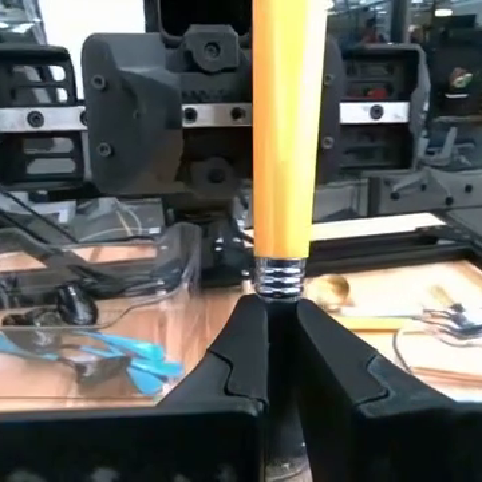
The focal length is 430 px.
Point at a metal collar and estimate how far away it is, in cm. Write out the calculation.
Position in the image: (280, 279)
Opposite edges: (253, 278), (303, 281)
Size in pixels = √((303 - 253)² + (281 - 278)²) = 50 px
Real size ≈ 1.2 cm
Distance from the camera = focal length · real size / size in pixels = 430 · 1.2 / 50 = 10.3 cm
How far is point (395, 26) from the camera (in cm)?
309.7
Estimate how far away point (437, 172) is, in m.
3.372
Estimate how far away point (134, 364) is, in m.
0.399
